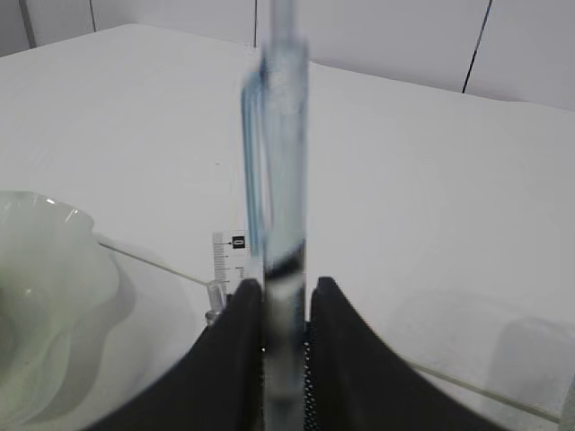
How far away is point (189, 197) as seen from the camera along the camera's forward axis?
0.430 meters

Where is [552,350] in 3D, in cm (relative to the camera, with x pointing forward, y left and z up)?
(30.9, -18.3, -10.6)

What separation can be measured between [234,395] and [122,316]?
26.7 cm

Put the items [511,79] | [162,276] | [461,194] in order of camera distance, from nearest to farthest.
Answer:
1. [162,276]
2. [461,194]
3. [511,79]

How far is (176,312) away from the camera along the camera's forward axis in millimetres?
313

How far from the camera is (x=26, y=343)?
0.915ft

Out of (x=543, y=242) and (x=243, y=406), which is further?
(x=543, y=242)

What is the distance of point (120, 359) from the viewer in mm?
278

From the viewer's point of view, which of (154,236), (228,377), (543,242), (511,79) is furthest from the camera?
(511,79)

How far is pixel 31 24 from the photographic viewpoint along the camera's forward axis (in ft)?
3.614

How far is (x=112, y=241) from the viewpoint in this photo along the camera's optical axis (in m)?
0.370

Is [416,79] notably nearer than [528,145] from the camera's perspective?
No

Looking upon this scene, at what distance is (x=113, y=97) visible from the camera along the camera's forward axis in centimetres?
62.1

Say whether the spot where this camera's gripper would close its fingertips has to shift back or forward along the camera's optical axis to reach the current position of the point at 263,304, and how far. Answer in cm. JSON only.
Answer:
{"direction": "back", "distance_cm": 1.8}

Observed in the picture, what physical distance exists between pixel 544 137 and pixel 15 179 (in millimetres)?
641

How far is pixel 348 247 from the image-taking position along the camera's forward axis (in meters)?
0.386

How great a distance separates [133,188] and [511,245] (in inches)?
14.25

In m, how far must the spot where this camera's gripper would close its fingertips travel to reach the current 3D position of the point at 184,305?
0.217

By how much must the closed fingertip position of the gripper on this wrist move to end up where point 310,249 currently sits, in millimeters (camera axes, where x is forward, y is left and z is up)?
(260, -19, -18)

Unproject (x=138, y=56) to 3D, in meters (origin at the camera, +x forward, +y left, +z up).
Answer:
(0.778, 0.264, 0.250)

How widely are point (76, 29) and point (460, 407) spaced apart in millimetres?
1194

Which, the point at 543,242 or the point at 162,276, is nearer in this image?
the point at 162,276

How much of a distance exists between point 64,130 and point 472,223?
468 millimetres

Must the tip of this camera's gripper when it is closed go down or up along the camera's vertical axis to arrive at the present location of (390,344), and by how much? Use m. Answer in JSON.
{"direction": "down", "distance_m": 0.075}

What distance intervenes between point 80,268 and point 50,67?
0.540m

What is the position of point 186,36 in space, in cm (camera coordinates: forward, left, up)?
(89.8, 20.9, 32.9)

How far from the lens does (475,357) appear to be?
11.80 inches
